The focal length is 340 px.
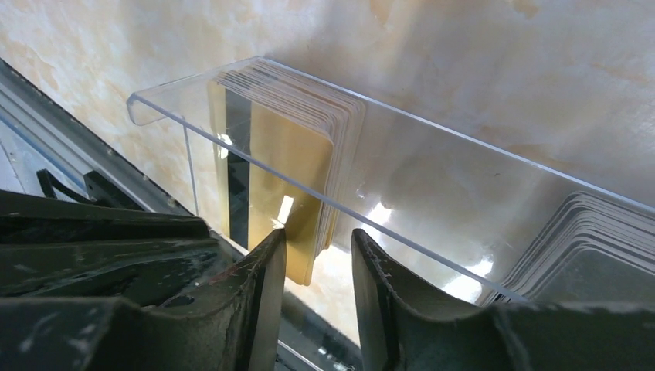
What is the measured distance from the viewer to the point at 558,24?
9.1cm

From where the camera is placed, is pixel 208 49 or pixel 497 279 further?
pixel 208 49

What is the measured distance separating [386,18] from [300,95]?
4.0 centimetres

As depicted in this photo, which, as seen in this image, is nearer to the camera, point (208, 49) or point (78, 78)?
point (208, 49)

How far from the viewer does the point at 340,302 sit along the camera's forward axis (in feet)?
0.72

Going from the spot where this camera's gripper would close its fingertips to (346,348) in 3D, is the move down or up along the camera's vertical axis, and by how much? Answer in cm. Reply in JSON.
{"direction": "down", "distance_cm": 10.0}

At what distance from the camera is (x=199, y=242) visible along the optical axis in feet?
0.42

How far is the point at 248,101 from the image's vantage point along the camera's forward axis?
12.1 centimetres

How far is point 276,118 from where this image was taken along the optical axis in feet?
0.38

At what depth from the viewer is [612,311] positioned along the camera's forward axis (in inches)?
1.30

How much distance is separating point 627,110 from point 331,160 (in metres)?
0.09

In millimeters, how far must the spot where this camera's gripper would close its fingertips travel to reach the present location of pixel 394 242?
40

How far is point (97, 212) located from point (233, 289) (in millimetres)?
62

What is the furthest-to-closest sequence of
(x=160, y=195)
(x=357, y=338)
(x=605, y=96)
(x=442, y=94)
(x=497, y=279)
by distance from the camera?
(x=160, y=195) > (x=357, y=338) > (x=497, y=279) > (x=442, y=94) > (x=605, y=96)

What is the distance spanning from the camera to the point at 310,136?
0.11 metres

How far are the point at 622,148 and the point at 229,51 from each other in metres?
0.16

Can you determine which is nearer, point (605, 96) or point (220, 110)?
point (605, 96)

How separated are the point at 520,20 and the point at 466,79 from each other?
0.072 feet

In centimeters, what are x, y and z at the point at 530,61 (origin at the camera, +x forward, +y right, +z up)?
(9.9, 6.1, 3.8)

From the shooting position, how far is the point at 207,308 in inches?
2.57

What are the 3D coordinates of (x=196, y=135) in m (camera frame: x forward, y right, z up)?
(0.208, -0.082, 0.032)

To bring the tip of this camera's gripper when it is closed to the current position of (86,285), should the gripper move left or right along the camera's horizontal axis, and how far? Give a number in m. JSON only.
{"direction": "left", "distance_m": 0.062}

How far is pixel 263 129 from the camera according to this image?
120 mm

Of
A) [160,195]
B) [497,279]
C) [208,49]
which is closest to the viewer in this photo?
[497,279]

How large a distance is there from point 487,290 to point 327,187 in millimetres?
90

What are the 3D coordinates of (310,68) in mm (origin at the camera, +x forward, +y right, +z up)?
(140, -7, 50)

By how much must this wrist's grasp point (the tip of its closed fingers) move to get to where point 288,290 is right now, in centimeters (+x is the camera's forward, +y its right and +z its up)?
(9.8, -2.5, -5.5)
